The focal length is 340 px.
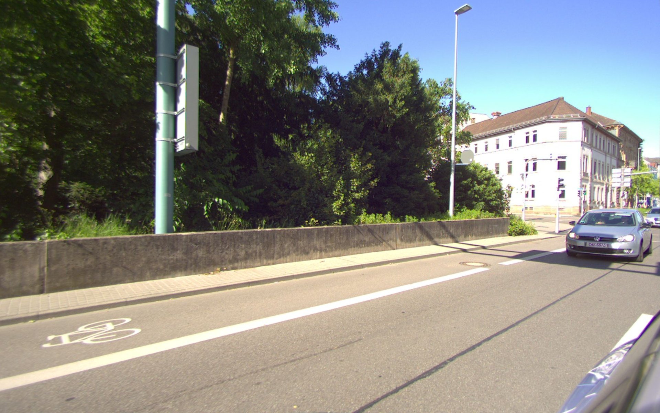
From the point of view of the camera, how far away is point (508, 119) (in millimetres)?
55205

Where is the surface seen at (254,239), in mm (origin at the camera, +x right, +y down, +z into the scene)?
(-1547, 777, 7452)

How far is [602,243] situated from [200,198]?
10986 mm

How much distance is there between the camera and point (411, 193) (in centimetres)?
1303

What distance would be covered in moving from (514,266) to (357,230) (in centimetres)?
398

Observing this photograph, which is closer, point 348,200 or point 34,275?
point 34,275

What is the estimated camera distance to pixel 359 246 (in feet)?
31.3

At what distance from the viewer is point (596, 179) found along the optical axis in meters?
48.6

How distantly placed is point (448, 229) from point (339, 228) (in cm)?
538

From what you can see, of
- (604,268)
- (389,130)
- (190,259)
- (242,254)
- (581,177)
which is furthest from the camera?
(581,177)

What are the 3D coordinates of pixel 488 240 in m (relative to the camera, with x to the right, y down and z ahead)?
(6.36, 1.43, 13.34)

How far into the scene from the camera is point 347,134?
36.9 feet

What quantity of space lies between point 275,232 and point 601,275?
7157mm

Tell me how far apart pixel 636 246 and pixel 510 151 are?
47.3 m

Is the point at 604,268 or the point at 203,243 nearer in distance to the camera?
the point at 203,243

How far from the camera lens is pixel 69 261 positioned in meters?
5.37

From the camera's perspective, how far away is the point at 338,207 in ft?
30.8

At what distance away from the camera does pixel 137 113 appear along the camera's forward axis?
923 cm

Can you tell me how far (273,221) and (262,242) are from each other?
3.80ft

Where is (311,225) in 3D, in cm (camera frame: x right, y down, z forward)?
(-37, 56, 879)

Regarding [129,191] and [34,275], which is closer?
[34,275]

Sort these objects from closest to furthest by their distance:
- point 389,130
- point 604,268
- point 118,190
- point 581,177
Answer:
point 604,268 < point 118,190 < point 389,130 < point 581,177

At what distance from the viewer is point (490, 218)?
14.7 metres
